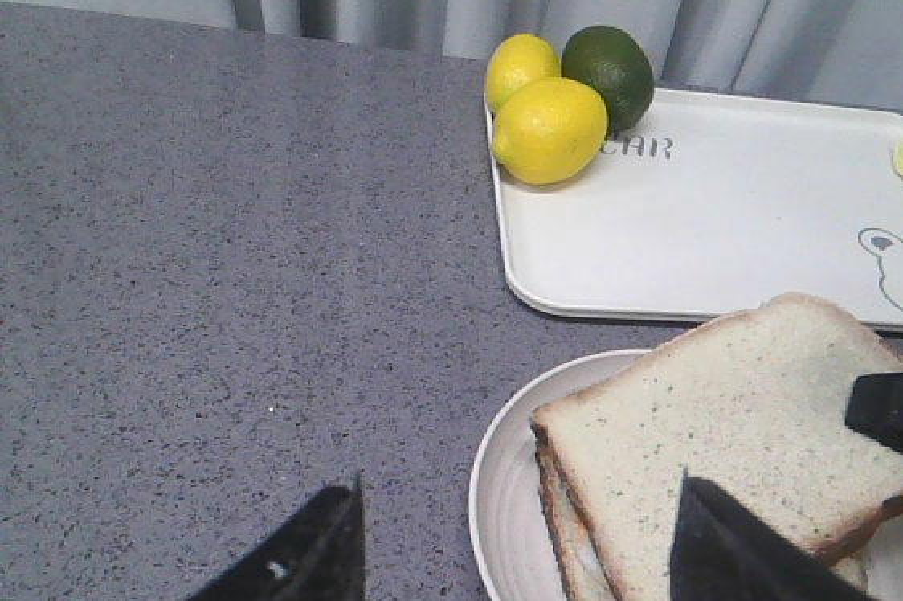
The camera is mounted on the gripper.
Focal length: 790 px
the lemon at 551,126_width (millimetres)	74
the lemon at 551,126 z-depth (millimetres)	492
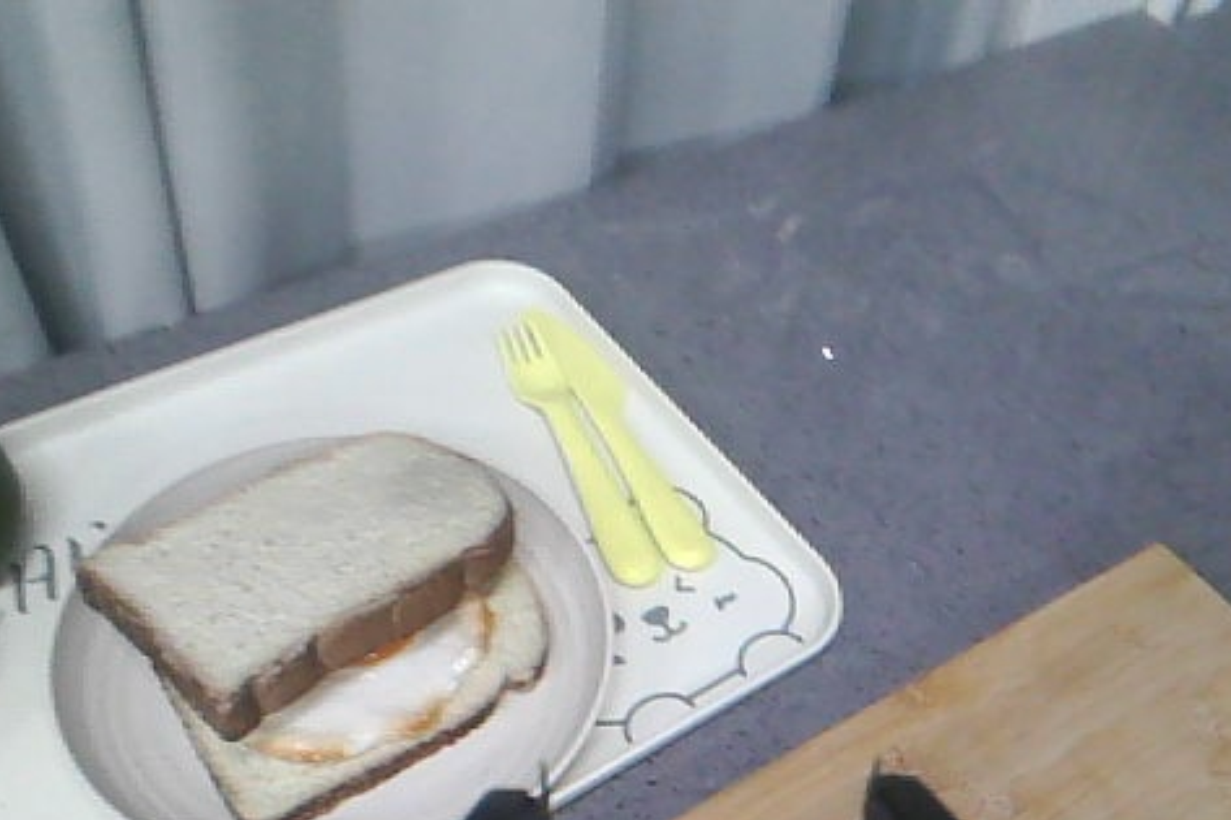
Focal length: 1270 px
the bread at 277,584 z-depth (millimetres)	444
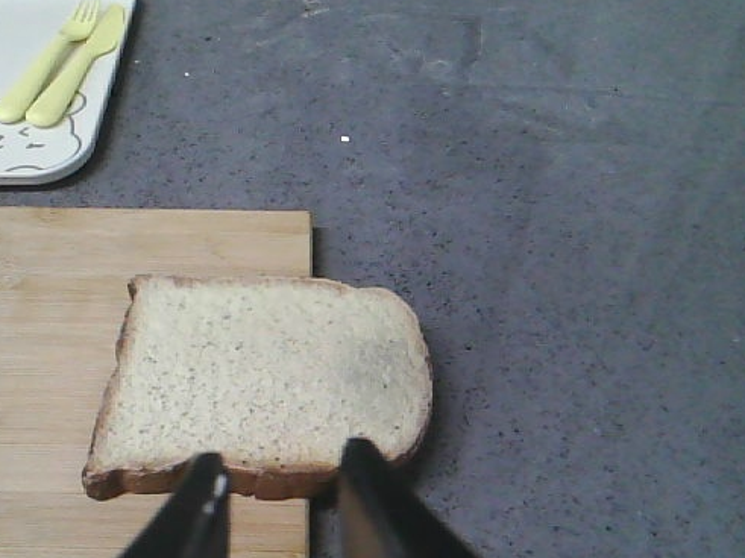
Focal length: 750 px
the bread at 261,372 z-depth (millimetres)	319
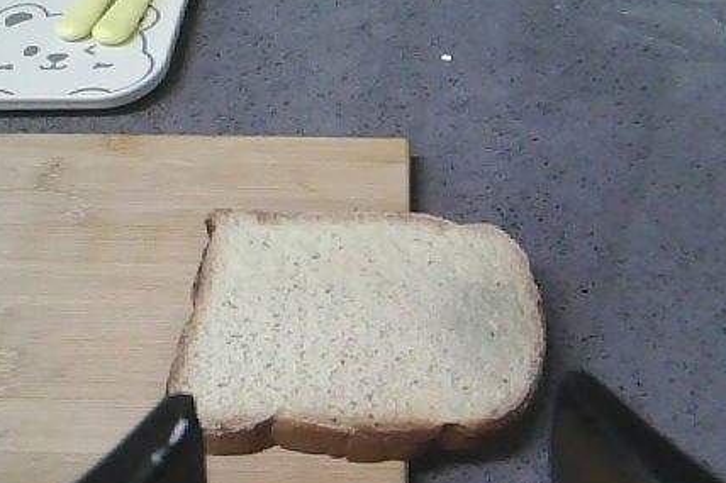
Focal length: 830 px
the dark brown crust at 385,441 z-depth (millimetres)	289
